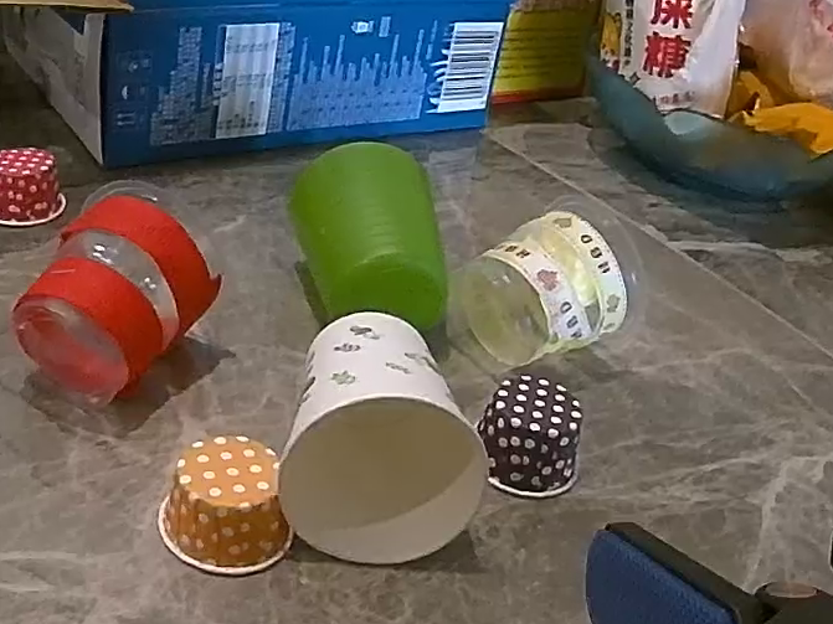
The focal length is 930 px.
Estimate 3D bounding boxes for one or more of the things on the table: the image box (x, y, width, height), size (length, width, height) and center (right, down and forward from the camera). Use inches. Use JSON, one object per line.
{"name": "orange polka dot cupcake liner", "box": [158, 435, 134, 141], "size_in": [1.5, 1.5, 1.1], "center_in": [-2.6, 2.7, 12.1]}
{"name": "white paper cup", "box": [279, 313, 208, 251], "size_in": [2.8, 2.6, 2.6], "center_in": [-0.5, 1.7, 13.0]}

